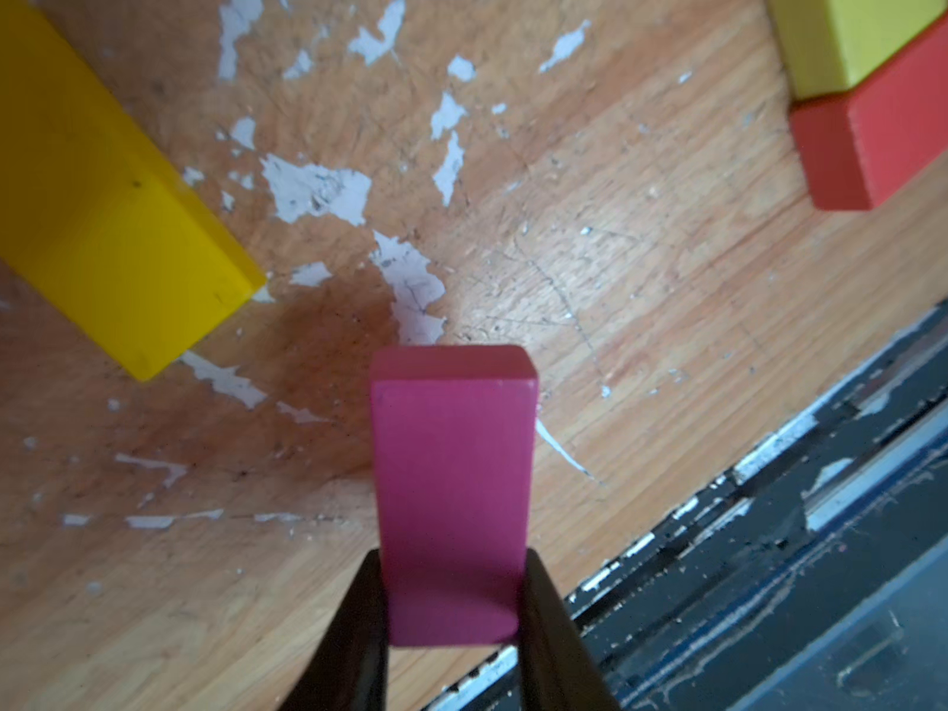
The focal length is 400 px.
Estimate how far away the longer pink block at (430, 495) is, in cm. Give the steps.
Physical size: about 2.8 cm
Edge pixels: (376, 497), (529, 494)
Apparent size = sqrt((529 - 376)^2 + (497 - 494)^2) = 153 px
Depth = focal length * physical size / apparent size = 400 * 2.8 / 153 = 7.3 cm
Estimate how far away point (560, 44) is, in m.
0.090
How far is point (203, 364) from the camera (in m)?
0.094
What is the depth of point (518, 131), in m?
0.094
